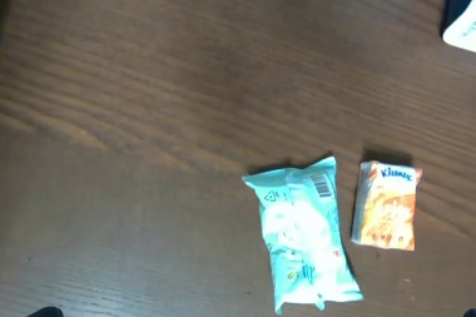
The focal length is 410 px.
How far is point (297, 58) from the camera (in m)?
0.375
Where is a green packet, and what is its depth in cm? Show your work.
Pixel: (296, 192)
Edge pixels: (288, 167), (321, 309)
Size in the image = √((321 - 288)² + (309 - 167)²) = 146 px
Physical size ≈ 12.2 cm
Depth = focal length · physical size / size in the image = 410 · 12.2 / 146 = 34.3 cm
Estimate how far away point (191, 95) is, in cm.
35.7
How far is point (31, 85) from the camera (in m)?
0.334
